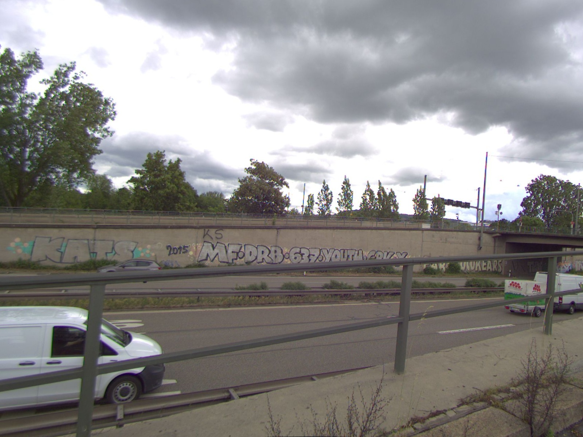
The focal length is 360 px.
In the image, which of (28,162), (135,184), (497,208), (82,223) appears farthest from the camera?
(497,208)

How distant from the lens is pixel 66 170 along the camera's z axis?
43694mm

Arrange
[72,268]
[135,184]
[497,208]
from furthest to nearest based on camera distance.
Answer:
[497,208] → [135,184] → [72,268]

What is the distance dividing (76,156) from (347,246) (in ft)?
108

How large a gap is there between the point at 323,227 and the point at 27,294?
28500mm

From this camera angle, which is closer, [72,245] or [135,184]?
[72,245]

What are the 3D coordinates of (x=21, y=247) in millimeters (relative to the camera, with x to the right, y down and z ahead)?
(-19858, 2076, 27649)

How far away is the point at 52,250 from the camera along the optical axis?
2848 cm

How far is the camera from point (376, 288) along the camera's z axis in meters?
24.7

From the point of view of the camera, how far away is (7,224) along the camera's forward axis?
27171 mm

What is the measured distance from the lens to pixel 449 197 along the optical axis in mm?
77010

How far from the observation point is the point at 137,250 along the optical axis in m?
31.1

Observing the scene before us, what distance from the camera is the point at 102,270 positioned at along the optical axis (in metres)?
28.0

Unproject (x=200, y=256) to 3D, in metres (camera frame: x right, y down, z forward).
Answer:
(-8.28, 3.37, 33.55)

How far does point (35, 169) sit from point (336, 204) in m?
38.0

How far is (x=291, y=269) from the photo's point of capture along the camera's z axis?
36.6 metres

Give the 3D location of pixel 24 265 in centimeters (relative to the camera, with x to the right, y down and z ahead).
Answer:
(-1946, 329, 2738)

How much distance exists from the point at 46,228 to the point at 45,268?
3.15 meters

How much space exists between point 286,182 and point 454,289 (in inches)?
1055

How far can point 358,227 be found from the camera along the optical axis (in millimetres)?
42501

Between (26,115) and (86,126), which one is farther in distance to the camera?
(86,126)

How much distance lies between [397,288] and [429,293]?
9.95ft
